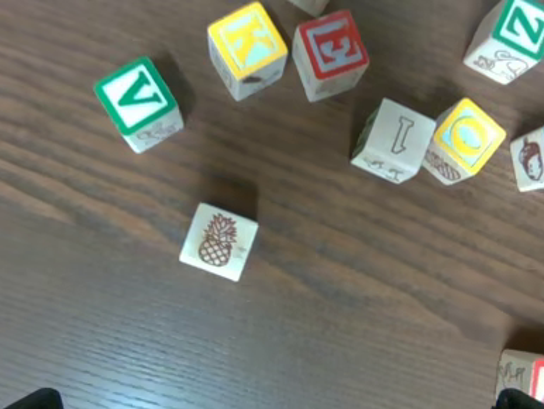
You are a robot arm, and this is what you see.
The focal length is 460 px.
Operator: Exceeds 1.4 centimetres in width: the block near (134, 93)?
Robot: yes
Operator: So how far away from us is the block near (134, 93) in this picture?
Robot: 21.5 centimetres
